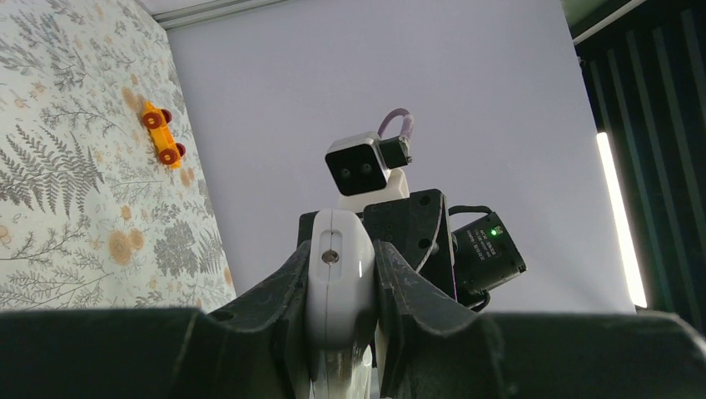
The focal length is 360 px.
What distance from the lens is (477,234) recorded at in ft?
0.969

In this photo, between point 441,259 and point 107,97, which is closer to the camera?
point 441,259

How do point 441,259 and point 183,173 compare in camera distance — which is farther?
point 183,173

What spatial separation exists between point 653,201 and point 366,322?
270.4cm

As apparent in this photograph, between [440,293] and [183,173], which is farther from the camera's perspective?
[183,173]

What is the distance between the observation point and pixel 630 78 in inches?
82.20

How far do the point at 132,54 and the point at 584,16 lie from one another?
2.452 metres

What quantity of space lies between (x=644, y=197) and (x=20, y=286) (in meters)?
2.740

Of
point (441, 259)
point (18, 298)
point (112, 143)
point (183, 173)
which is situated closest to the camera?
point (441, 259)

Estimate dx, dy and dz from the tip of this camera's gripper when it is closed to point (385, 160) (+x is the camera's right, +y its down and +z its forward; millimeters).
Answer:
(26, -52, 125)

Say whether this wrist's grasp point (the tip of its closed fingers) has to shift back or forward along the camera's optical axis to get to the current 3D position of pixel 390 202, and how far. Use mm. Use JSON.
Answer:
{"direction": "forward", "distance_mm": 109}

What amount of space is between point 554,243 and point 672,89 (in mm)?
1627

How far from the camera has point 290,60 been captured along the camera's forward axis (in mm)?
852

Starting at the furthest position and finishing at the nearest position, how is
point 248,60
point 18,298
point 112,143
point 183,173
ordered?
point 248,60, point 183,173, point 112,143, point 18,298

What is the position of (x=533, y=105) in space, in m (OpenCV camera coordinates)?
(0.437, -0.239, 0.870)

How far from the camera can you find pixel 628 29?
1.981m

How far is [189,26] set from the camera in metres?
0.841

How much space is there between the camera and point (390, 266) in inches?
4.39

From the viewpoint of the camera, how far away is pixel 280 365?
0.212ft

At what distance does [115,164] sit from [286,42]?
0.519 metres

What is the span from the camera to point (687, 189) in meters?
1.920

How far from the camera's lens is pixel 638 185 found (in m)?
2.167

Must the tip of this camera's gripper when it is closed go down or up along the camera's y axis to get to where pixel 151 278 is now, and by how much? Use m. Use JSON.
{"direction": "down", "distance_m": 0.089}

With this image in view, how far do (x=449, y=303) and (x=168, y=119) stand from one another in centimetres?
67.7

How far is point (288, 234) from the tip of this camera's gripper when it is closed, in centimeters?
72.4

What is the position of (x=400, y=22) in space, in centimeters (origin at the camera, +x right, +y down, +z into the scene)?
(10.9, -43.7, 86.0)

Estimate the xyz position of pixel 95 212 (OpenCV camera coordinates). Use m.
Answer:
(-0.309, 0.011, 0.422)
